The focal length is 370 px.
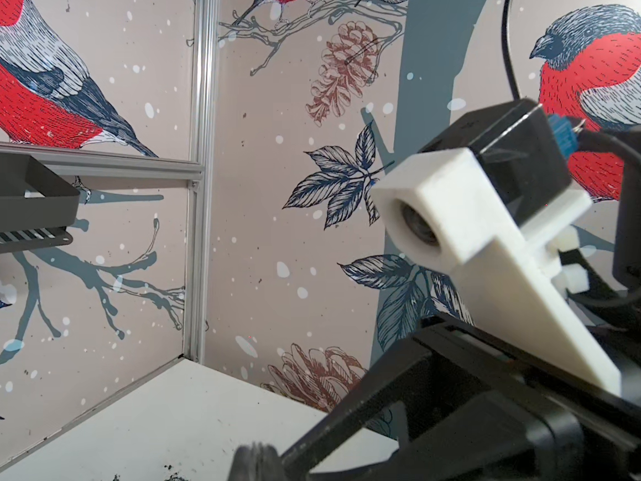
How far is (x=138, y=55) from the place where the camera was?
64.3cm

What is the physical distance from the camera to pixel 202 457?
0.554 metres

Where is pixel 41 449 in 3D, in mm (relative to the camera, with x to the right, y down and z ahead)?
(-427, 300, 499)

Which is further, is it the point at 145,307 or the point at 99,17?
the point at 145,307

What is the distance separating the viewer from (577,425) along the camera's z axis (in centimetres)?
11.9

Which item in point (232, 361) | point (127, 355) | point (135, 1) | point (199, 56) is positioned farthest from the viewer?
point (232, 361)

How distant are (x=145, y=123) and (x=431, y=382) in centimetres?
69.8

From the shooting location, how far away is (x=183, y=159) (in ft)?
2.588

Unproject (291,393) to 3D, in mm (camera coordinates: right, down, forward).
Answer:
(-69, 315, 821)

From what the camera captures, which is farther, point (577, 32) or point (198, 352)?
point (198, 352)

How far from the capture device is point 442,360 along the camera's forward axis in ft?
0.513

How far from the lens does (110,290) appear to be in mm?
651

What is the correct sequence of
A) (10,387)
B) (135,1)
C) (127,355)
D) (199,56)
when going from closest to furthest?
1. (10,387)
2. (135,1)
3. (127,355)
4. (199,56)

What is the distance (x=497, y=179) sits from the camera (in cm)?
12.0

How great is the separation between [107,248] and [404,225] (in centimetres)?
65.2

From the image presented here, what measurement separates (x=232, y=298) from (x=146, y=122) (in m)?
0.399

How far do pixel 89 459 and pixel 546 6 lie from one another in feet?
2.943

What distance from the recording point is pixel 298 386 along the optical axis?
81.4 centimetres

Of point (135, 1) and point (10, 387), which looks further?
point (135, 1)

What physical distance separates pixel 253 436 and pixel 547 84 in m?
0.675

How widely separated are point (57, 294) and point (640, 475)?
678 mm

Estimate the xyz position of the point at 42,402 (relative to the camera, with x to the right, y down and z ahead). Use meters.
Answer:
(-0.459, 0.251, 0.540)

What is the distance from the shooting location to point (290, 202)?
2.496 ft
